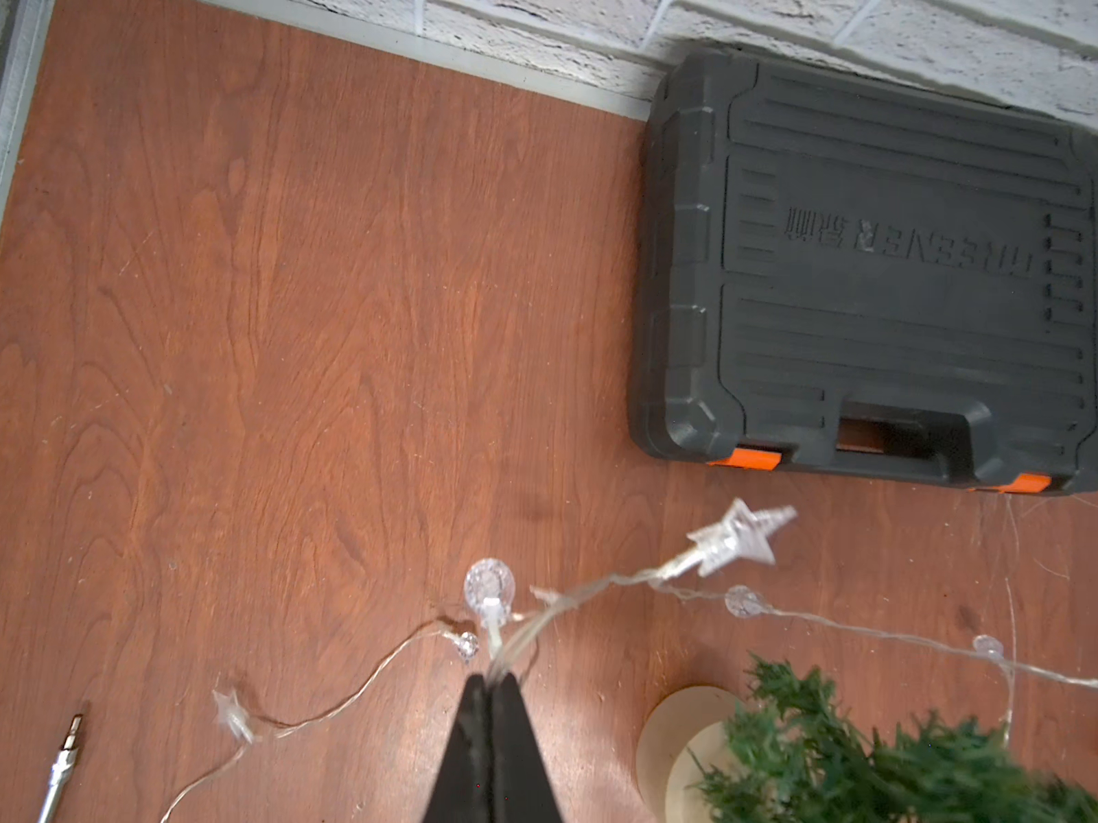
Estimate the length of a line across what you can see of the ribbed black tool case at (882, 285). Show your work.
True size ~ 27.0 cm
Edge pixels: (865, 476), (901, 88)
Size in pixels = sqrt((901 - 865)**2 + (476 - 88)**2) = 390 px
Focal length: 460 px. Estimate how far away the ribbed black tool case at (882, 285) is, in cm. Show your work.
Depth = focal length * true size / size in pixels = 460 * 27.0 / 390 = 31.8 cm
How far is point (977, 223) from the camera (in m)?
0.34
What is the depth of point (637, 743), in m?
0.36
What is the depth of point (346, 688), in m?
0.34
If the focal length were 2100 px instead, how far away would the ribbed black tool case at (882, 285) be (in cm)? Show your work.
Depth = focal length * true size / size in pixels = 2100 * 27.0 / 390 = 145.4 cm
